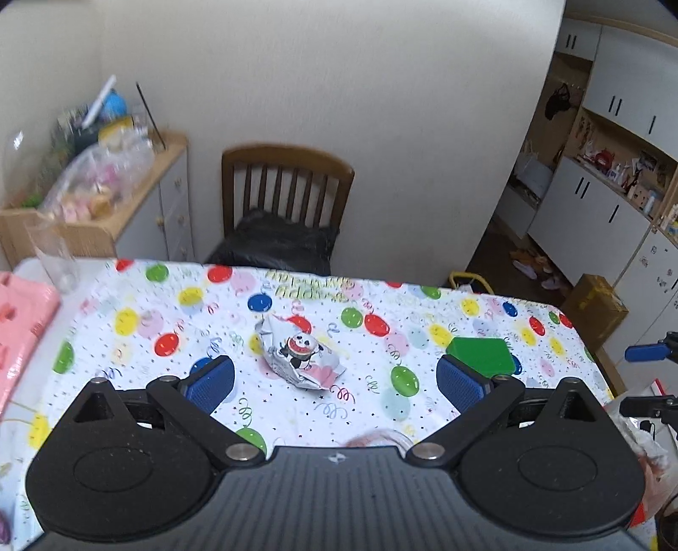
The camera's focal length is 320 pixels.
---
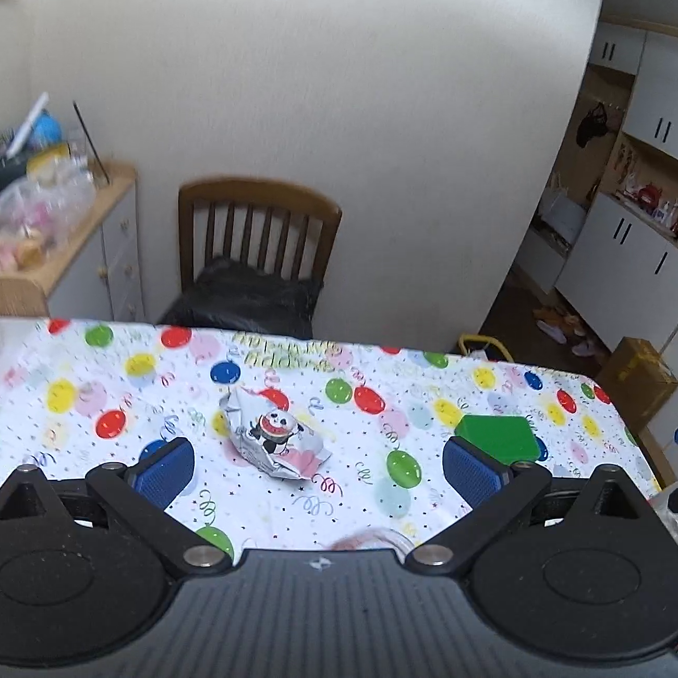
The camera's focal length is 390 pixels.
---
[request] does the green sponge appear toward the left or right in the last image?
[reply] right
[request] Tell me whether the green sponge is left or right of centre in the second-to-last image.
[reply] right
